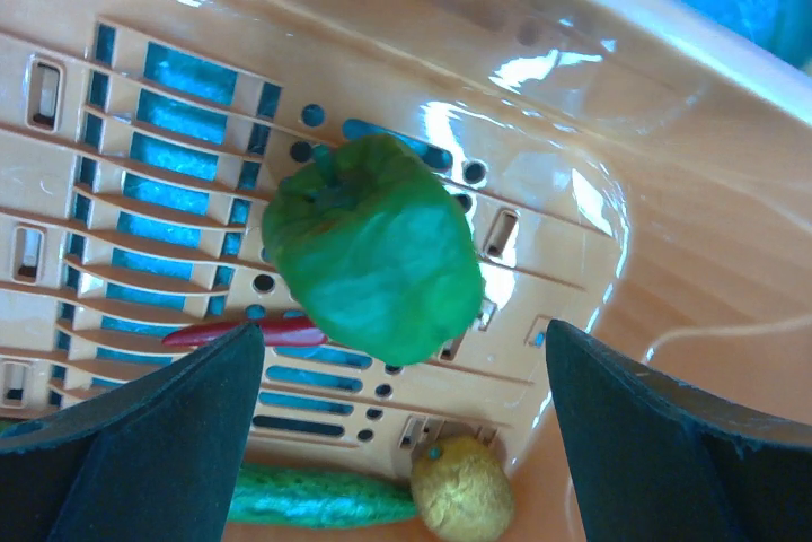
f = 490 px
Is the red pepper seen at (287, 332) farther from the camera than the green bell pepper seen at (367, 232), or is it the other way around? The red pepper, it's more distant.
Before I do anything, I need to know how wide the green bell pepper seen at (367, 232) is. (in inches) Best guess: 3.3in.
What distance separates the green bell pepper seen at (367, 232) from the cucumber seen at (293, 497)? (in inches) Roughly 6.5in in a straight line.
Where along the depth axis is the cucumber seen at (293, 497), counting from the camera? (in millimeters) 248mm.
